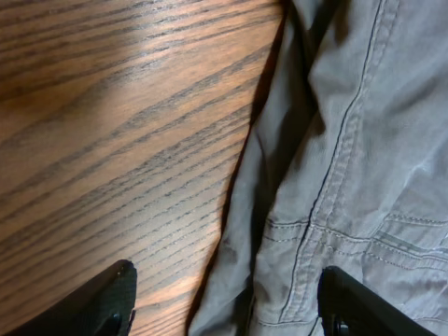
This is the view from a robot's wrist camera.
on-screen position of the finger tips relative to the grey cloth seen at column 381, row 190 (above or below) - Below.
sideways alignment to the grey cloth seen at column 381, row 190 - Right: 7.4 centimeters.
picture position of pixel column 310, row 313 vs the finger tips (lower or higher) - Lower.
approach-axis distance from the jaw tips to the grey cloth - 5.6 centimeters.
